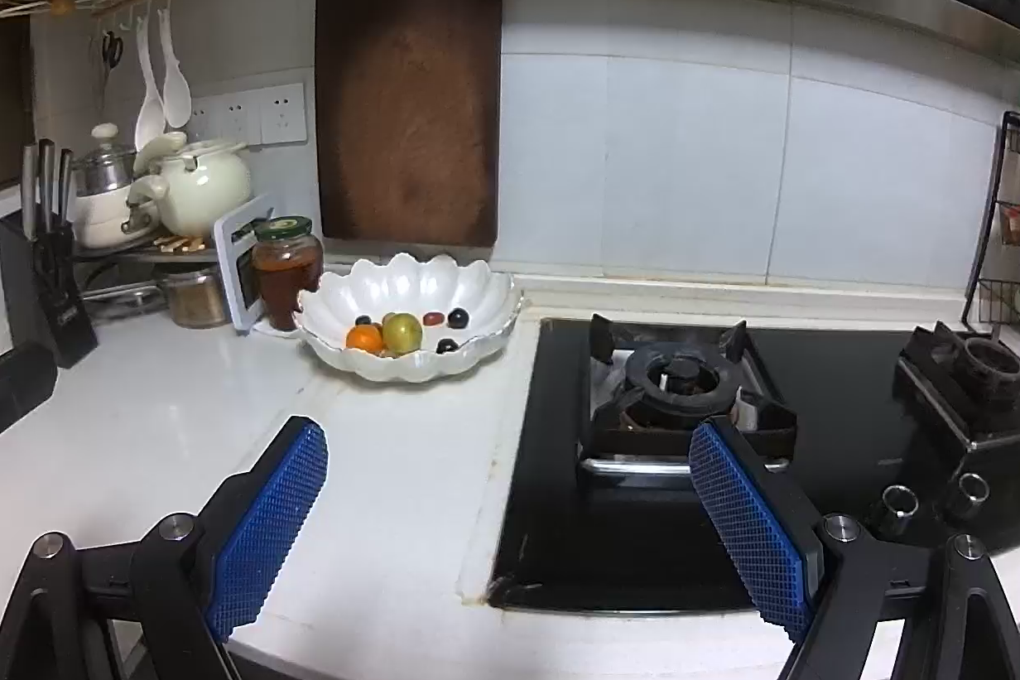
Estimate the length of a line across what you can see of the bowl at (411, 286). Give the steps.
Physical size: about 27.2 cm
Opposite edges: (296, 315), (515, 320)
Size in the image = sqrt((515 - 296)^2 + (320 - 315)^2) = 219 px
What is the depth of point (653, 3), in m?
0.579
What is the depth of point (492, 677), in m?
0.245
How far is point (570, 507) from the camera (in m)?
0.383
